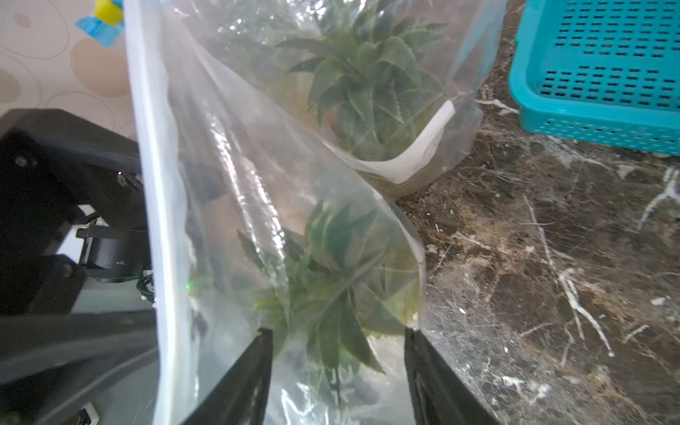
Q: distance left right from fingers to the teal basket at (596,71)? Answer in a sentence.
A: That's 30.9 cm right.
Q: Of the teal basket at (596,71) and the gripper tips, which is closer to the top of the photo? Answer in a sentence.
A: The teal basket at (596,71) is closer to the top edge than the gripper tips.
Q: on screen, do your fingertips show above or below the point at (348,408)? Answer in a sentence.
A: In the photo, the fingertips are above the point at (348,408).
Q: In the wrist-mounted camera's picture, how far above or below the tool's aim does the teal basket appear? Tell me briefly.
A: 10.1 cm up in the tool frame.
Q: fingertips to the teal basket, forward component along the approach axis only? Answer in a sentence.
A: I'd say 26.7 cm.
